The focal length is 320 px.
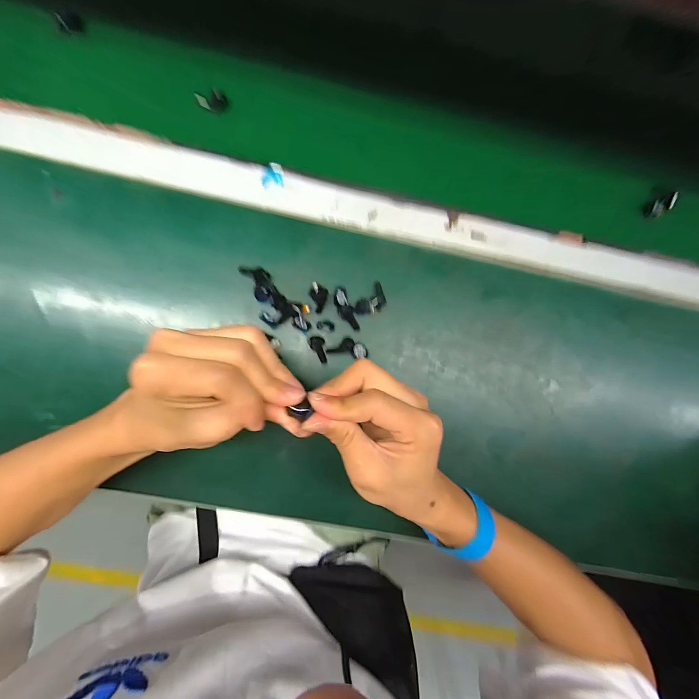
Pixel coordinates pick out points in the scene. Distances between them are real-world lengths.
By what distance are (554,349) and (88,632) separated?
1.572 feet

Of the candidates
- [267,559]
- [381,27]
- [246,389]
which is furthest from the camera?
[381,27]

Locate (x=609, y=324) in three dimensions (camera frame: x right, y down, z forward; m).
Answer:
(0.274, -0.026, 0.334)

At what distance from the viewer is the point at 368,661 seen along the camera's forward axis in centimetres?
33.7

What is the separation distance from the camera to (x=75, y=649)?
9.07 inches

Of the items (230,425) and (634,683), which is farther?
(634,683)

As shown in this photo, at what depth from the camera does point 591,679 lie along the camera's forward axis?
0.789 feet

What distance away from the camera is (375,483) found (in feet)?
0.704

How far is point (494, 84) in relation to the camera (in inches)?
42.28

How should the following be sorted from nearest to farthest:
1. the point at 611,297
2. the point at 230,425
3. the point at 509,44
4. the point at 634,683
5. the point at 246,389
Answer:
the point at 246,389
the point at 230,425
the point at 634,683
the point at 611,297
the point at 509,44

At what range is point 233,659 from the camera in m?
0.244

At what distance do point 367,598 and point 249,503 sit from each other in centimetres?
20.0

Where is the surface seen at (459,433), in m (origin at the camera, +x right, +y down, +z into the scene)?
(0.113, 0.087, 0.329)

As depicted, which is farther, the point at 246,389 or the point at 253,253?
the point at 253,253

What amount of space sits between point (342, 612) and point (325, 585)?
38 mm

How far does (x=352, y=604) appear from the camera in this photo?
0.385m

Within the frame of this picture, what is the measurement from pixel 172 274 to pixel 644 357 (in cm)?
51.4

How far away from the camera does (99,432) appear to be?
0.742ft

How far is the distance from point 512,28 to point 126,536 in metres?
1.574

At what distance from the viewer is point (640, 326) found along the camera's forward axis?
34.1 cm

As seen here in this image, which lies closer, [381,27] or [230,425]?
[230,425]

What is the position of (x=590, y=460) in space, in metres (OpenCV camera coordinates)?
(0.271, 0.125, 0.358)

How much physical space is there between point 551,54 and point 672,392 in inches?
42.88
